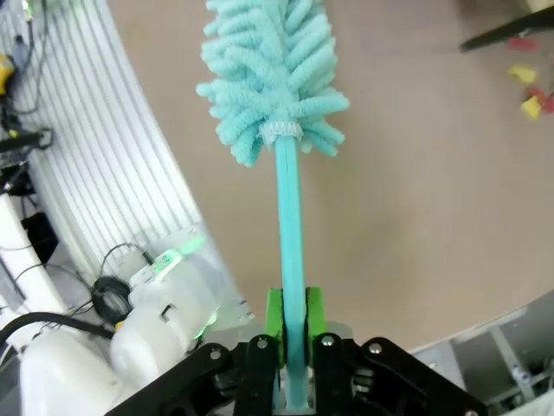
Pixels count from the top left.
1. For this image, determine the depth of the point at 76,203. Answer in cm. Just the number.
62.8
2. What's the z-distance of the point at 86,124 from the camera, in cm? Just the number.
55.6
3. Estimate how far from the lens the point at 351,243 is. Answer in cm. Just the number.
40.0
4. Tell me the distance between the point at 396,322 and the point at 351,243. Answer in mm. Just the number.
154
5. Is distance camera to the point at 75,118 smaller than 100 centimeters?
Yes.
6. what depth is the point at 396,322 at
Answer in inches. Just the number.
16.9
